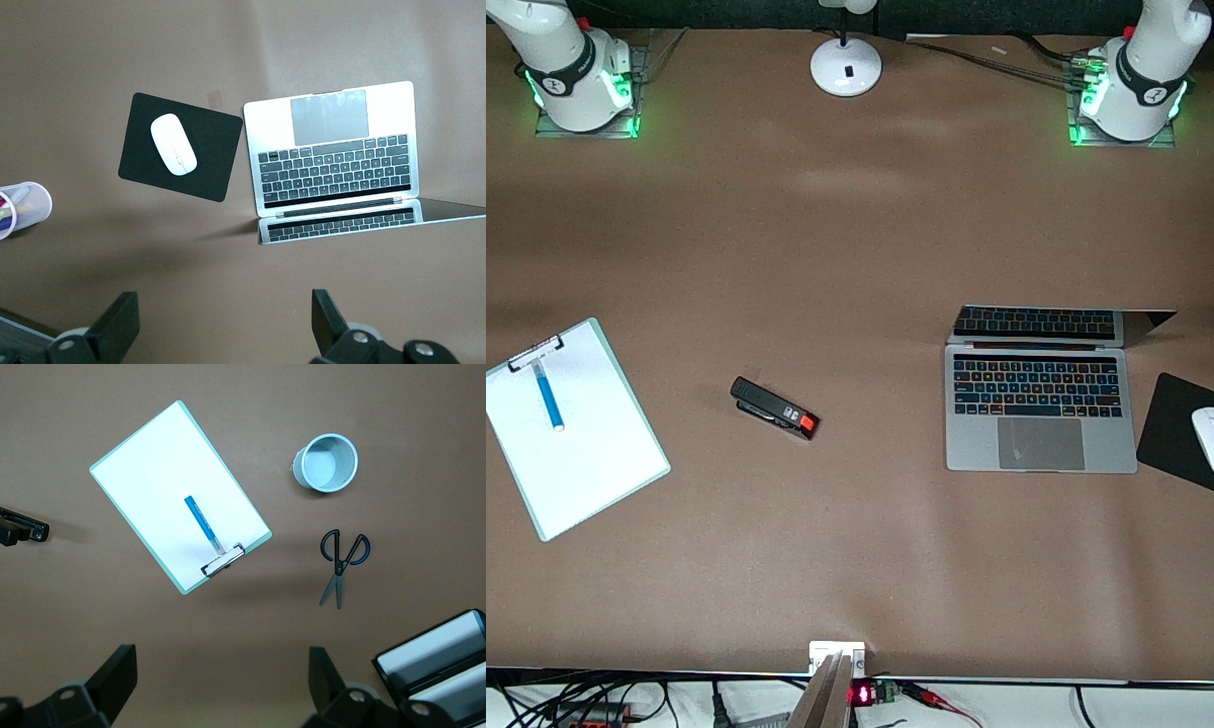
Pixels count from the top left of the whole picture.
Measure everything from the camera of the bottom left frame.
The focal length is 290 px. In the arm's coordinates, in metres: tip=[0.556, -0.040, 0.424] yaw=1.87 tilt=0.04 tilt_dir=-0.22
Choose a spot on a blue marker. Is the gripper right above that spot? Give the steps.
Blue marker: pixel (203, 523)
Where the gripper would land: (240, 546)
Error right in the picture ≈ -0.072 m
Error up in the picture ≈ 0.045 m
Picture right, in the arm's axes = (cos(yaw), sin(yaw)) = (cos(1.87), sin(1.87)) = (-0.295, 0.956)
Picture up, in the arm's axes = (-sin(yaw), cos(yaw)) = (-0.956, -0.295)
Move = error right · picture right + error up · picture up = -0.072 · (-0.295, 0.956) + 0.045 · (-0.956, -0.295) = (-0.022, -0.082) m
Target = tip + move = (0.556, -0.040) + (-0.022, -0.082) = (0.534, -0.122) m
Distance to move = √((-0.022)² + (-0.082)²) = 0.085 m
Lined up (within 0.02 m)? 0.085 ≥ 0.02, so no
